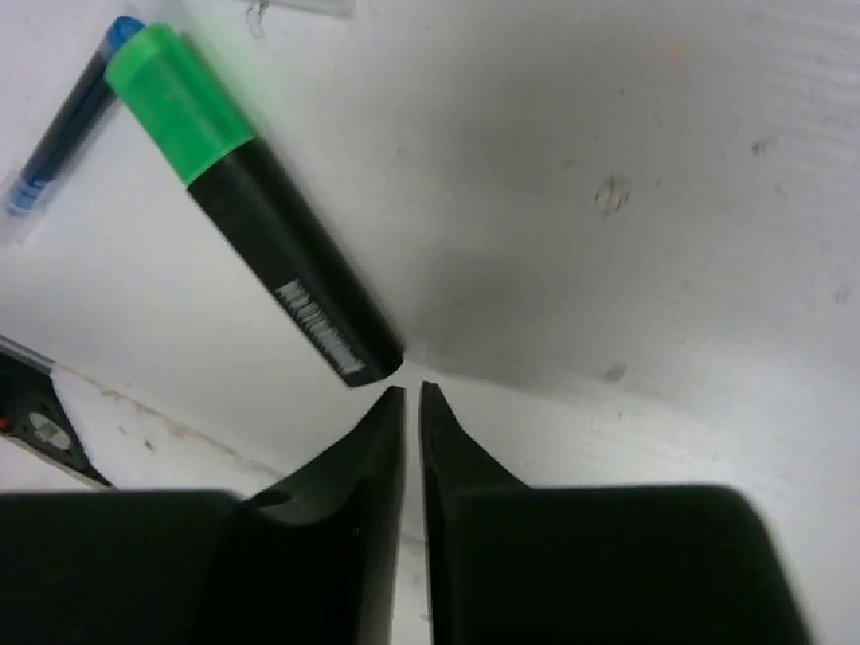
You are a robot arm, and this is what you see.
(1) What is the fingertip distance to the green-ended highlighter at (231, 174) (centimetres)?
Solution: 7.4 centimetres
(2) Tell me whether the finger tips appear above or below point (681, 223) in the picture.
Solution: below
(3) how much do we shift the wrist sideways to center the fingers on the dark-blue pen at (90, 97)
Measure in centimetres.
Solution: 9.2 centimetres left
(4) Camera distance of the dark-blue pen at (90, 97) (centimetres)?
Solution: 14.9 centimetres
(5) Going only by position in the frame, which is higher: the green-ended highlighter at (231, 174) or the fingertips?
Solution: the green-ended highlighter at (231, 174)
